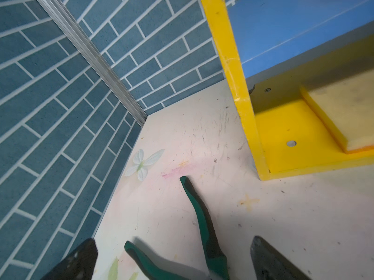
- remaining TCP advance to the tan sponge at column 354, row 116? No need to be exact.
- ~9 centimetres
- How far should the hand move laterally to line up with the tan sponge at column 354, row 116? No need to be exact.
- Right by 19 centimetres
